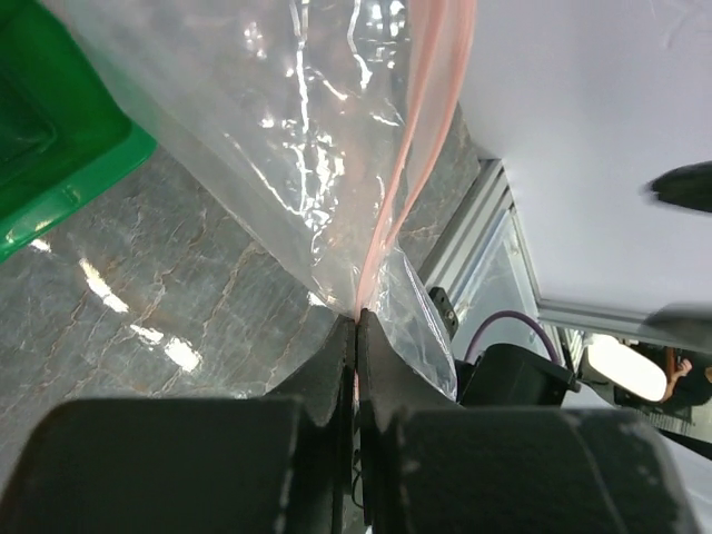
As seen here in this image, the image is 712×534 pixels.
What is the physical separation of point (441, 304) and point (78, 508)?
45.7 cm

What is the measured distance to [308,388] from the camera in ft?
0.275

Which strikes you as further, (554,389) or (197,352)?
(554,389)

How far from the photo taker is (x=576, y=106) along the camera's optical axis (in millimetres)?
465

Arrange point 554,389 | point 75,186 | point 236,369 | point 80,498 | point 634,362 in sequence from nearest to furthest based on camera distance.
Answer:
1. point 80,498
2. point 75,186
3. point 236,369
4. point 554,389
5. point 634,362

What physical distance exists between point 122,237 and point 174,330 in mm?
62

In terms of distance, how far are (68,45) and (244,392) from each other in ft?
0.723

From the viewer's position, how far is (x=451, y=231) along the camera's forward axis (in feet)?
1.623

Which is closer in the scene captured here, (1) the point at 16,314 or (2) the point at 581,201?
(1) the point at 16,314

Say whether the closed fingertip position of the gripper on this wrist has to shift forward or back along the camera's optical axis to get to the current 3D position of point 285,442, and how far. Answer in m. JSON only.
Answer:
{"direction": "back", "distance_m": 0.116}

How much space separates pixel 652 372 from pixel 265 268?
2.799 metres

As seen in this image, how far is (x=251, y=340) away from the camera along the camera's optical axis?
0.300 m

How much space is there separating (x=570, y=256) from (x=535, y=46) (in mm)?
312

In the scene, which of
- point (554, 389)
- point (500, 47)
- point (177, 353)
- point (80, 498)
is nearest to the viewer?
point (80, 498)

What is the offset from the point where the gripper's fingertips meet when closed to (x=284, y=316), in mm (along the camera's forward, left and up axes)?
(171, 56, -17)

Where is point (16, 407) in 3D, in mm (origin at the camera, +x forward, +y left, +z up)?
(203, 163, -65)

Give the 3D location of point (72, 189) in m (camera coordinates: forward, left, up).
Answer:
(0.158, 0.106, 0.029)

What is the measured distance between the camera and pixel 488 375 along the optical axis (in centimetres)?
35.2

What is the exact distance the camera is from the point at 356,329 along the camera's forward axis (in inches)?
4.98

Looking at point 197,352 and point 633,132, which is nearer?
point 197,352

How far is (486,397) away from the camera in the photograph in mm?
338

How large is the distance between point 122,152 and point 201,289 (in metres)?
0.114

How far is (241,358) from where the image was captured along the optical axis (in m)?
0.295

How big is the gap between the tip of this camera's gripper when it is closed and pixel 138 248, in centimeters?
15.3

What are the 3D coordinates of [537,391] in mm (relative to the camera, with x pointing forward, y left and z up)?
(339, -137, -96)

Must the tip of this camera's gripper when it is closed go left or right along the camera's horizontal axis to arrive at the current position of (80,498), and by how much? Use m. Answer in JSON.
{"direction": "left", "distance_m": 0.018}

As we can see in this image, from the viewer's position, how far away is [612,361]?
252.6 centimetres
